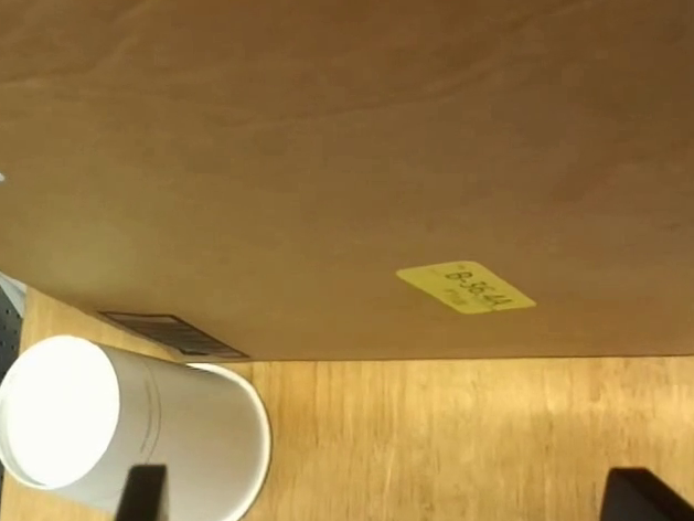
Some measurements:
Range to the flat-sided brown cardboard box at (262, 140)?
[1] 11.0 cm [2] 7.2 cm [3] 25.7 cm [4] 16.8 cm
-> 4
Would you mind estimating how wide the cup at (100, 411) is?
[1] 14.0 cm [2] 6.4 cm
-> 2
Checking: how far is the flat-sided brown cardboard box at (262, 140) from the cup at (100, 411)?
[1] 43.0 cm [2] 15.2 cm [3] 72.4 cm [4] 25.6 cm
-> 2
